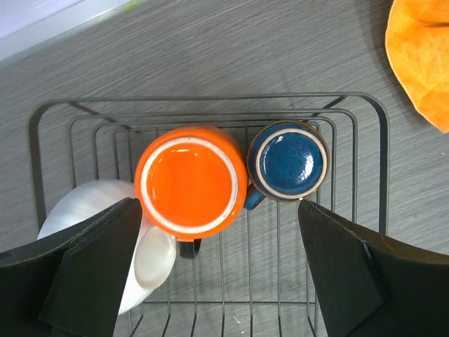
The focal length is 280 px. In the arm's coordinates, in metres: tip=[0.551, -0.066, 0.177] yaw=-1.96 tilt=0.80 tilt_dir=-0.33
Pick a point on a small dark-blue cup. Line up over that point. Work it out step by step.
Small dark-blue cup: pixel (287, 161)
Spot straight below the gripper: (223, 190)
Offset right in the image ~ 0.046 m
Offset up in the image ~ 0.021 m
Image right, in the arm's axes = (cos(yaw), sin(yaw)) = (cos(-1.96), sin(-1.96)) = (-0.379, -0.925)
Image up, in the arm's axes = (-sin(yaw), cos(yaw)) = (0.925, -0.379)
Move = offset right * image right + offset up * image up = 0.046 * (-0.379, -0.925) + 0.021 * (0.925, -0.379) = (0.002, -0.051) m
Goal = tip + move = (0.551, -0.066) + (0.002, -0.051) = (0.553, -0.117) m
Length of the move = sqrt(0.002**2 + (-0.051)**2) = 0.051 m
Lined up already (within 0.02 m)? 0.051 >= 0.02, so no
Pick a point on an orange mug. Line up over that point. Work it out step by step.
Orange mug: pixel (192, 178)
Spot straight below the gripper: (223, 190)
Offset right in the image ~ -0.023 m
Offset up in the image ~ 0.008 m
Image right, in the arm's axes = (cos(yaw), sin(yaw)) = (cos(-1.96), sin(-1.96)) = (-0.379, -0.925)
Image up, in the arm's axes = (-sin(yaw), cos(yaw)) = (0.925, -0.379)
Move = offset right * image right + offset up * image up = -0.023 * (-0.379, -0.925) + 0.008 * (0.925, -0.379) = (0.016, 0.018) m
Goal = tip + move = (0.551, -0.066) + (0.016, 0.018) = (0.567, -0.048) m
Length of the move = sqrt(0.016**2 + 0.018**2) = 0.024 m
Lined up already (within 0.02 m)? 0.024 >= 0.02, so no
